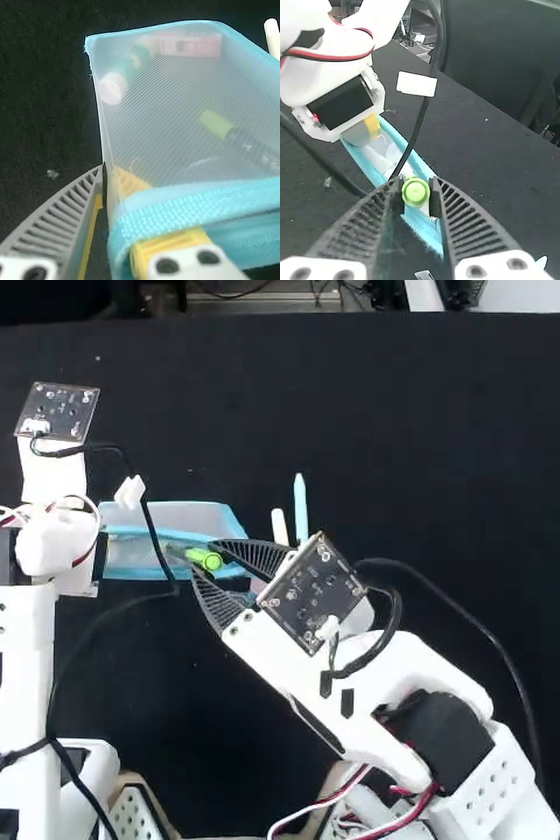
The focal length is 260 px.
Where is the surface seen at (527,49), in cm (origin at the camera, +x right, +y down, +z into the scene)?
(29.0, -24.5, 69.1)

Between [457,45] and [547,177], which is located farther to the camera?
[457,45]

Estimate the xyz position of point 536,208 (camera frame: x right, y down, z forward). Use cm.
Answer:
(16.4, 9.7, 35.9)

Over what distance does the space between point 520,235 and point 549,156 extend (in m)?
0.170

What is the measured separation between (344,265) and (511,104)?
80.8cm

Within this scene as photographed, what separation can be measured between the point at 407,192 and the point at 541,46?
26.95 inches

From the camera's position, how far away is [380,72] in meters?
0.532

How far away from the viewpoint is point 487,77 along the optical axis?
81.2 cm

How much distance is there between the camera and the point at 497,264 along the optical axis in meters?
0.075

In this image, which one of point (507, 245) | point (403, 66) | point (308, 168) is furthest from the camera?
point (403, 66)

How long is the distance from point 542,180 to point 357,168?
0.279m

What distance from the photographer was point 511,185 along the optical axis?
1.252ft

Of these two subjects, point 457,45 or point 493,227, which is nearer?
point 493,227

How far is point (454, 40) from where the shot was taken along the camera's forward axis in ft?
2.725

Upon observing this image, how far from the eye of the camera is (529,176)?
0.398 metres

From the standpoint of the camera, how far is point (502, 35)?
0.718 m

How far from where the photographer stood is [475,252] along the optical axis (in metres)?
0.082

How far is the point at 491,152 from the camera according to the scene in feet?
1.391

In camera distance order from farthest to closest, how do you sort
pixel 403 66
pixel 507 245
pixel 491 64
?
pixel 491 64
pixel 403 66
pixel 507 245

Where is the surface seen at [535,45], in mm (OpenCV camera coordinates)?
(303, -250, 673)

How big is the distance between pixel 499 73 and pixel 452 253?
77.4cm

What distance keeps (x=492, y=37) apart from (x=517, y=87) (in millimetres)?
161

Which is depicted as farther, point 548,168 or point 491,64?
point 491,64
